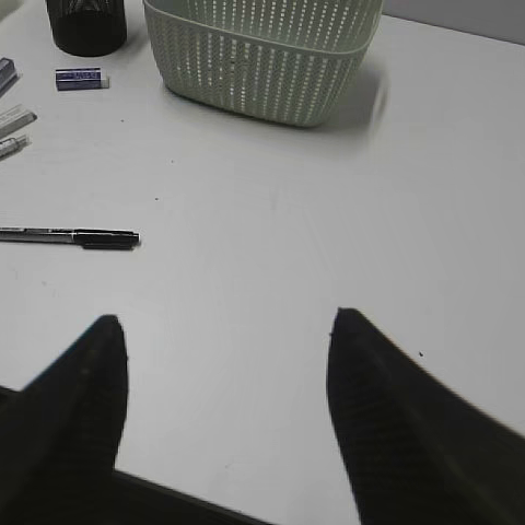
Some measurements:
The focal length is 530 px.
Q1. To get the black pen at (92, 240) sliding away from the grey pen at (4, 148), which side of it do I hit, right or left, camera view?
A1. left

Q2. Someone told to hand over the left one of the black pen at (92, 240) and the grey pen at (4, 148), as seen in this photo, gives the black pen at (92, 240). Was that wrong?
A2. yes

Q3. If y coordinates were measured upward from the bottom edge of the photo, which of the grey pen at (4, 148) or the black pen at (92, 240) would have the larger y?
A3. the grey pen

